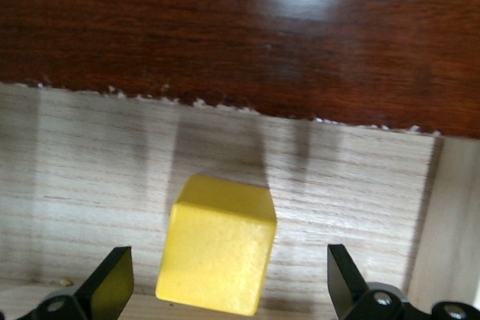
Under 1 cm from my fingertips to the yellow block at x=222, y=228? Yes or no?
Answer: No
